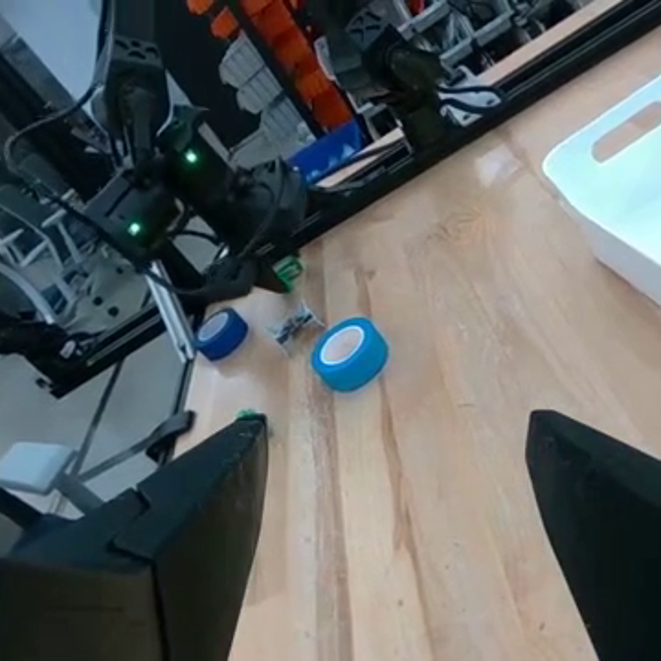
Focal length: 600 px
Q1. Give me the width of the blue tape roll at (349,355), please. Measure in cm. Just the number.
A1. 6.0

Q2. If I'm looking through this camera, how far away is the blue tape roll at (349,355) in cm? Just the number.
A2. 47.7

